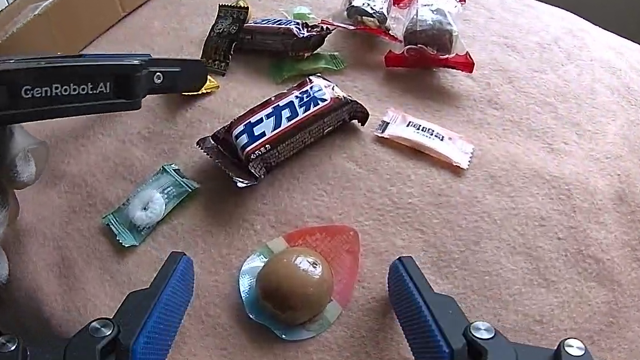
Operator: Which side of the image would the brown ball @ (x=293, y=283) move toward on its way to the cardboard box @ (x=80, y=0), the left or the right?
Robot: left
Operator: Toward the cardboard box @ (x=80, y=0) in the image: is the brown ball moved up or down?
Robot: up
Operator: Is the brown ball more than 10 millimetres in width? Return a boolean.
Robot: true
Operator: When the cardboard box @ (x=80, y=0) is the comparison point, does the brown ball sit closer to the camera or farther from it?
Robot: closer
